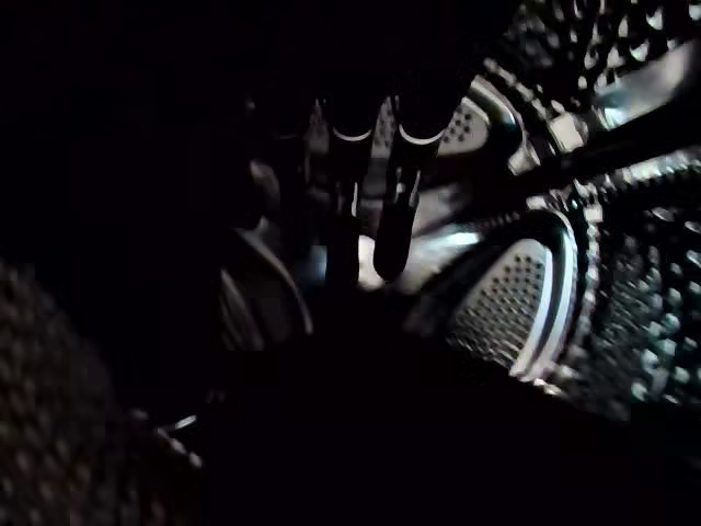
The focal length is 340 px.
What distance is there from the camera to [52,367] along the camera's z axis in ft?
0.20

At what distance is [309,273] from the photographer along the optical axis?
146mm

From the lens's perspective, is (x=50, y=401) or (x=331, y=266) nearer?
(x=50, y=401)

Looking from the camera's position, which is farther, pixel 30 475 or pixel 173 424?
pixel 173 424

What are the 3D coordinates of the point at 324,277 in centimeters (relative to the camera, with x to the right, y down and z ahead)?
(-0.8, -0.2, 14.8)

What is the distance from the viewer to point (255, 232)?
5.32 inches

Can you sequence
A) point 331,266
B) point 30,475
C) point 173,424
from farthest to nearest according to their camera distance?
point 331,266, point 173,424, point 30,475

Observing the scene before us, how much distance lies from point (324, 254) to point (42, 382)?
0.10 meters

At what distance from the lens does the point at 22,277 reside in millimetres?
61

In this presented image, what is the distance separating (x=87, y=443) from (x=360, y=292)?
11.3cm

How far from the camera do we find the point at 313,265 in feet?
0.48

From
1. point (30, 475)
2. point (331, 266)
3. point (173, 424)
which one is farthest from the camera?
point (331, 266)

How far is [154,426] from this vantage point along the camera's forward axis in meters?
0.07

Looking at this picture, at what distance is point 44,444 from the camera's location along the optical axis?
2.20 inches

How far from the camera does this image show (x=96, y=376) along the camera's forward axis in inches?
2.67

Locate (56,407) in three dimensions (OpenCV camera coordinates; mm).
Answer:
(-50, 22, 60)

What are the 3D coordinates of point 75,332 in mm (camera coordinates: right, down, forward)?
(-51, 10, 66)

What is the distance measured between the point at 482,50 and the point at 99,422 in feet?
0.33

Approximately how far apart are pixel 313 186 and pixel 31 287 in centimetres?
8.9

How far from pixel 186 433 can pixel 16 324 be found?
39mm

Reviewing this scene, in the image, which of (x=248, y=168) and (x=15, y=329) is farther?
(x=248, y=168)

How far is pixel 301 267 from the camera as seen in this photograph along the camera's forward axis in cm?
14.5
